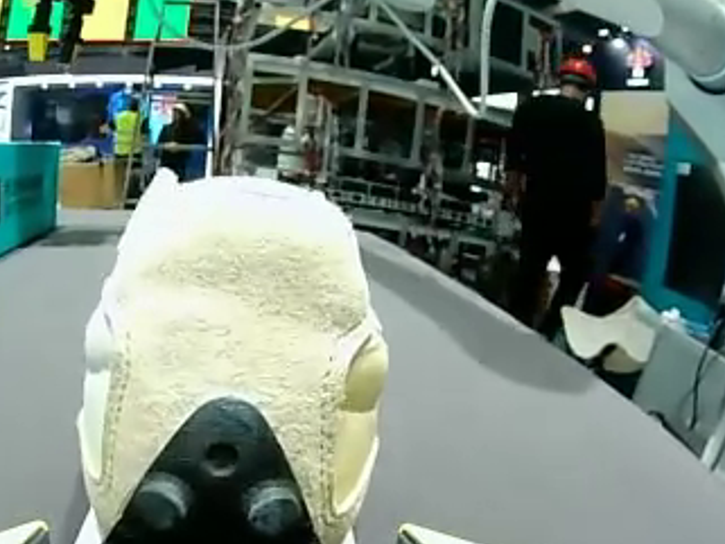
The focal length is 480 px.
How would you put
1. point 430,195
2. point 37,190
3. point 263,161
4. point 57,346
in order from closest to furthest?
point 57,346 → point 37,190 → point 263,161 → point 430,195

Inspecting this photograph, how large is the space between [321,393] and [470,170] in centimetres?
279.7

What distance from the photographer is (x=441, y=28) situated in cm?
230.8

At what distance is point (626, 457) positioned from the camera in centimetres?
26.3

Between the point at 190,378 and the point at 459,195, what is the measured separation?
2.856m

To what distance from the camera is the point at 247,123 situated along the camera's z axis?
227.6 centimetres

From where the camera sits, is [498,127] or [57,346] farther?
[498,127]

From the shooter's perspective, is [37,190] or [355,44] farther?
[355,44]

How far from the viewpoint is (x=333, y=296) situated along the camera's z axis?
0.305 feet

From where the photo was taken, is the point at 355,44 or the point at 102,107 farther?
the point at 102,107

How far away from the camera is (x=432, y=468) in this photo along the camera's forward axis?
0.215 meters

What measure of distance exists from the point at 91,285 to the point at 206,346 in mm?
378

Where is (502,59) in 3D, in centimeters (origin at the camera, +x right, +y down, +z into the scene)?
(85.8, -123.4, 250.0)

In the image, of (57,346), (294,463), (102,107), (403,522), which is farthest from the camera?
(102,107)

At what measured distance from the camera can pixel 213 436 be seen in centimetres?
7.3

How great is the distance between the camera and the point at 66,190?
2720 mm

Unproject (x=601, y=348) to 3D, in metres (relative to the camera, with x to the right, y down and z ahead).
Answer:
(1.076, 0.278, 1.912)

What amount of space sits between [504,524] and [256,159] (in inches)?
96.96

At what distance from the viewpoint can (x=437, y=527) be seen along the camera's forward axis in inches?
6.83

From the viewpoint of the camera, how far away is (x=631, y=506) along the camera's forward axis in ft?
0.685

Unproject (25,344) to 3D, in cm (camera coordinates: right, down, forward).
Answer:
(-21.5, 4.0, 25.0)

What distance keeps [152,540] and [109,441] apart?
0.071ft

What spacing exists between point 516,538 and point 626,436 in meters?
0.174
